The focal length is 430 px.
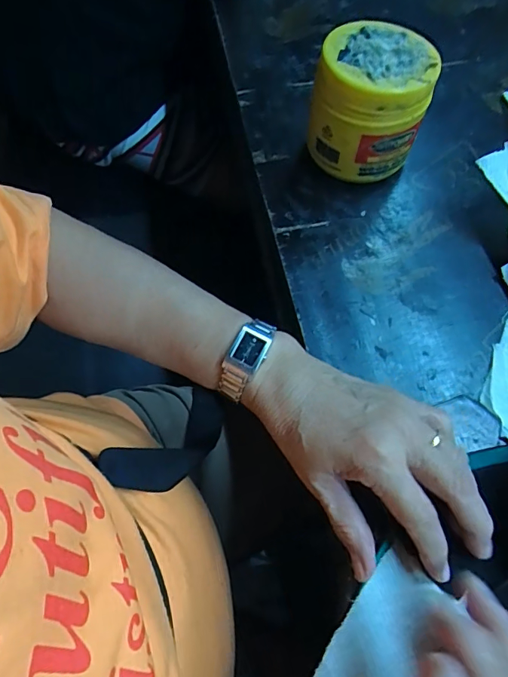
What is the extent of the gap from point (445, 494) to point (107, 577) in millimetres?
178

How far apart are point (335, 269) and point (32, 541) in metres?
0.28

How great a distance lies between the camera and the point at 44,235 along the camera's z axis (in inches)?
10.56

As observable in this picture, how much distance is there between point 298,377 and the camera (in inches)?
10.53

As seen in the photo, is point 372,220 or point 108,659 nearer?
point 108,659

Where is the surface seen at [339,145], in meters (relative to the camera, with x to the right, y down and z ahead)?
(0.070, -0.158, 0.353)

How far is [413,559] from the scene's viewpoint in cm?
25.3

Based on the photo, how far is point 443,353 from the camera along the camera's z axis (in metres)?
0.33

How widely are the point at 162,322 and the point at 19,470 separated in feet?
0.41

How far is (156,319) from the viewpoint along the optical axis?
0.907ft

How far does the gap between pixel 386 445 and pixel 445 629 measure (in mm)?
83

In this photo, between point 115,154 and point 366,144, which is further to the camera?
point 115,154

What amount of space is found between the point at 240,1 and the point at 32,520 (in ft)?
1.76

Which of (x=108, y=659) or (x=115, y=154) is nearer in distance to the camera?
(x=108, y=659)

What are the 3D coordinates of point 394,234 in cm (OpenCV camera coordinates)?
(12.3, -9.1, 37.7)

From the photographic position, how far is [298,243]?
1.215 feet

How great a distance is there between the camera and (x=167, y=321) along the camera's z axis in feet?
0.91

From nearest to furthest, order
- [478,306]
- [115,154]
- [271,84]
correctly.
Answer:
[478,306]
[271,84]
[115,154]

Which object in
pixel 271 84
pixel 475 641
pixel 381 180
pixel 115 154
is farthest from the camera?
pixel 115 154

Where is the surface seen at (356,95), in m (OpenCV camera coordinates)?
(0.074, -0.175, 0.310)

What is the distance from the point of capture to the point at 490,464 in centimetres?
25.1

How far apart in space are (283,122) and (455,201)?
0.18 meters

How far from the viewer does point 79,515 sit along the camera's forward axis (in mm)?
201
